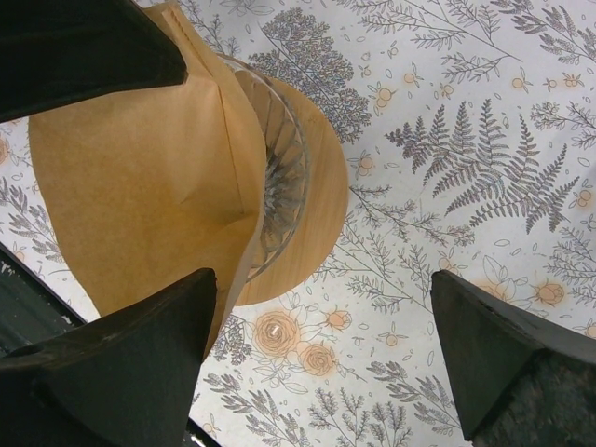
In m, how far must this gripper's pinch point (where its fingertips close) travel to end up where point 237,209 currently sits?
0.05

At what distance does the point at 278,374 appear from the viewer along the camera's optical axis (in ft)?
1.13

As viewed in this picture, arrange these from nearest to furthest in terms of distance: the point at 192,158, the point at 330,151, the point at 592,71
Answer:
1. the point at 192,158
2. the point at 330,151
3. the point at 592,71

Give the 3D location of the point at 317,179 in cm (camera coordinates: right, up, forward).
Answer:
(1.0, 2.2, 20.1)

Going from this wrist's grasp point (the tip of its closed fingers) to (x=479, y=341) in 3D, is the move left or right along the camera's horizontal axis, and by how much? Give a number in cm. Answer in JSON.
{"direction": "right", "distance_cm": 3.7}

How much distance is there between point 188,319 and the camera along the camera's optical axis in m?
0.12

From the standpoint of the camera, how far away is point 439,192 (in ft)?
1.07

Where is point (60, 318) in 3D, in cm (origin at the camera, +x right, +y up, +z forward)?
(-21.7, -8.7, 38.0)

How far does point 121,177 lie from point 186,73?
0.161 feet

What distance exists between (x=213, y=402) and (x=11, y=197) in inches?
10.56

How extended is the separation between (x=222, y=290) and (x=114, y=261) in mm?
49

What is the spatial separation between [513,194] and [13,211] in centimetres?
44.8

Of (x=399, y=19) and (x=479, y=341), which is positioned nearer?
(x=479, y=341)

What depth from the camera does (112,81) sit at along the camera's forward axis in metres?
0.14

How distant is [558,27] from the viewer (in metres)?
0.31

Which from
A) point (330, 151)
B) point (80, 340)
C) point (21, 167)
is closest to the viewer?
point (80, 340)

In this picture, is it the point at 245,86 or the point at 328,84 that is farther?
the point at 328,84

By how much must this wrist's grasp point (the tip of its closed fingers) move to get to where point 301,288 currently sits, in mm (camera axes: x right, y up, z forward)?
(-6, -35, 195)

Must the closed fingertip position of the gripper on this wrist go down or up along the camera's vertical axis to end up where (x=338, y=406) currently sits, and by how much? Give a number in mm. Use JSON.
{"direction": "down", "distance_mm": 134}

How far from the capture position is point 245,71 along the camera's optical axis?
203 mm

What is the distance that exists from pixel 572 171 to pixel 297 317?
255 millimetres

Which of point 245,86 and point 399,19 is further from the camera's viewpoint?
point 399,19

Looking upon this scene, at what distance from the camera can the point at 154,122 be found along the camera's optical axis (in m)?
0.16

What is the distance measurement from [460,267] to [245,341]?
0.19 m

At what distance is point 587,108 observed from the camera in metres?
0.31

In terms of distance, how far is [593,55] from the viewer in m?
0.31

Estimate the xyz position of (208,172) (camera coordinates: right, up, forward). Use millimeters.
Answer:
(-37, 21, 169)
